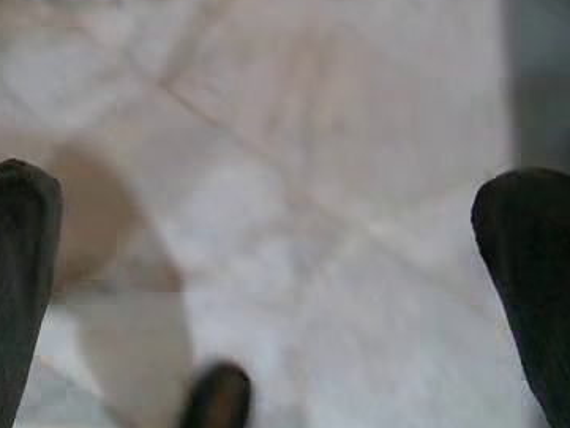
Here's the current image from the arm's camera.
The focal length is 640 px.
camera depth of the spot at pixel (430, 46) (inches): 28.6
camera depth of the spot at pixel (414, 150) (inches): 27.7
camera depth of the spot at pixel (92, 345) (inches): 25.9
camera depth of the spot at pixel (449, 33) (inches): 29.0
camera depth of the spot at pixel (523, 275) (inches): 3.7
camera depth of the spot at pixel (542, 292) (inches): 3.5
